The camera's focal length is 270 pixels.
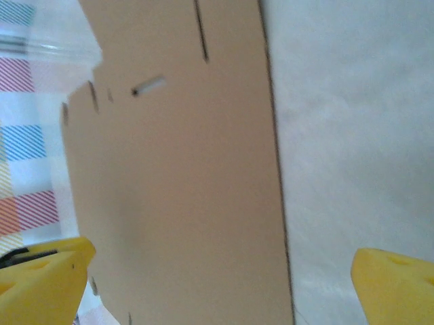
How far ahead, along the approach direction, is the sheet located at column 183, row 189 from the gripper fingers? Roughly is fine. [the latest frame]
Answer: about 126 millimeters
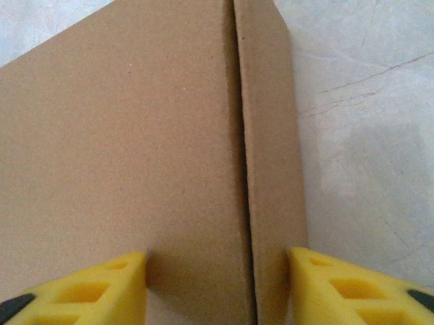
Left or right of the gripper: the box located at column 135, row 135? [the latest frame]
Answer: left
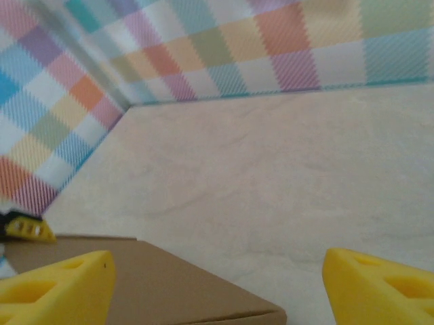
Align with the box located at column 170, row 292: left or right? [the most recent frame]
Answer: left
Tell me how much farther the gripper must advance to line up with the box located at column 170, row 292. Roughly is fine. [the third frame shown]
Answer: about 98 millimeters
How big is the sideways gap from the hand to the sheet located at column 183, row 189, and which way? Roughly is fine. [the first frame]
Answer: 28 millimeters left
